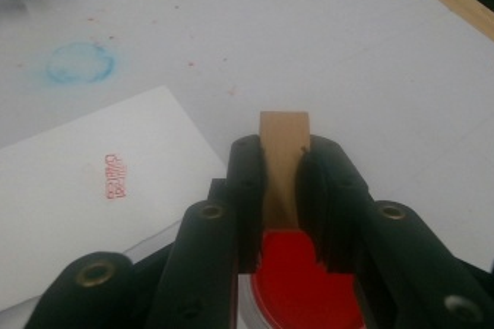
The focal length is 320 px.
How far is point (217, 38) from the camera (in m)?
0.284
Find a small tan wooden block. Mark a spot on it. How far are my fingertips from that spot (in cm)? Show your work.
Where the fingertips would meet: at (281, 177), depth ≈ 11.2 cm
Small tan wooden block: at (284, 126), depth ≈ 11.3 cm
Forward = object depth − fingertip depth = 11.3 − 11.2 = 0.1 cm
Right of the fingertips ≈ 0.1 cm
Down from the fingertips ≈ -1.8 cm
Total distance = √(forward² + right² + down²) = √(0.1² + 0.1² + (-1.8)²) = 1.8 cm
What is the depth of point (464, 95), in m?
0.297
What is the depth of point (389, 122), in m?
0.265
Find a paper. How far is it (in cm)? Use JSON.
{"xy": [78, 192], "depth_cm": 19.6}
